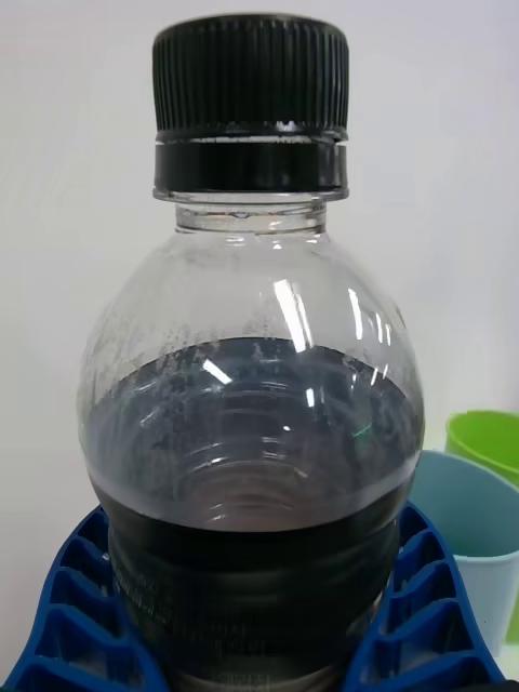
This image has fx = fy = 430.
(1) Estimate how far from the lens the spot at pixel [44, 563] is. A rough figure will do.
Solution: 0.32 m or so.
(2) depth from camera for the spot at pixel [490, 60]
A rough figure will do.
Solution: About 0.49 m from the camera.
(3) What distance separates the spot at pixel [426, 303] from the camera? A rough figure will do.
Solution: About 0.53 m.
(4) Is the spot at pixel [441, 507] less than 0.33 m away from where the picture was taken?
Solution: nope
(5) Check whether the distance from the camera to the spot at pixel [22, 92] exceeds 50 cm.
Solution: nope
